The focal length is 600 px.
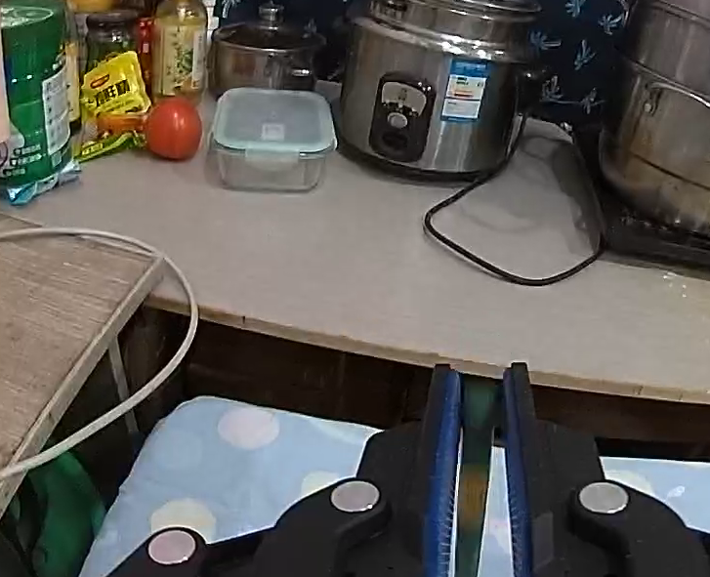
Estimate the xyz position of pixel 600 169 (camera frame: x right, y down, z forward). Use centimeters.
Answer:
(32.7, -15.9, 74.7)

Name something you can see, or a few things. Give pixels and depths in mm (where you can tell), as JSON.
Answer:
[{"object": "green chopstick", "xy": [469, 548]}, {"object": "rice cooker", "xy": [439, 77], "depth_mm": 663}, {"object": "blue spotted tablecloth", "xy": [246, 498], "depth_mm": 415}, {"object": "grey counter", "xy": [381, 273], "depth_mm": 590}]

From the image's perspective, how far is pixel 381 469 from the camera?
9.4 centimetres

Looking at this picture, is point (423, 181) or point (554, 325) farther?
point (423, 181)

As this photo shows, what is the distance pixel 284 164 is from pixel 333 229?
93mm

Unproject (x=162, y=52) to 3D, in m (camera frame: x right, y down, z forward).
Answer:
(-0.294, -0.329, 0.798)

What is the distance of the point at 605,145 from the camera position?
0.696 meters

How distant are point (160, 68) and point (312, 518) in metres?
0.858

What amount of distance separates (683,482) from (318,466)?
0.976ft

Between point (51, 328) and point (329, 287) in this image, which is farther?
point (329, 287)

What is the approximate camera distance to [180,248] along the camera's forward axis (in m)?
0.588

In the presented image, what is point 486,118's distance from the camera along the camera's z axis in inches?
28.05

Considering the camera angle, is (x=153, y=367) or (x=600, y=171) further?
(x=600, y=171)

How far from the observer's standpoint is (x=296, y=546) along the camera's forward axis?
2.82 inches

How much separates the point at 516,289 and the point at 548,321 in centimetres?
5.4

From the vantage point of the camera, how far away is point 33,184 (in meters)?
0.595

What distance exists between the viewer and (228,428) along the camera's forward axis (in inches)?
18.44

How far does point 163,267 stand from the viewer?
53.2 centimetres
